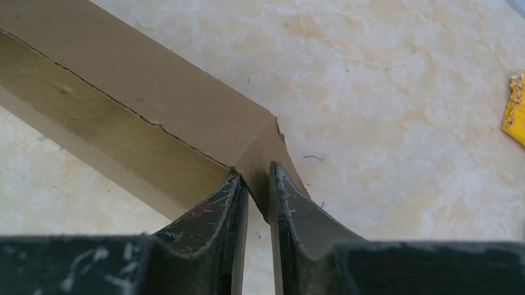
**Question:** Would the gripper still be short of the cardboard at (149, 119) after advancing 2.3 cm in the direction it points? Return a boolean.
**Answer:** false

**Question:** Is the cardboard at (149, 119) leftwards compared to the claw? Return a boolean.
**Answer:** true

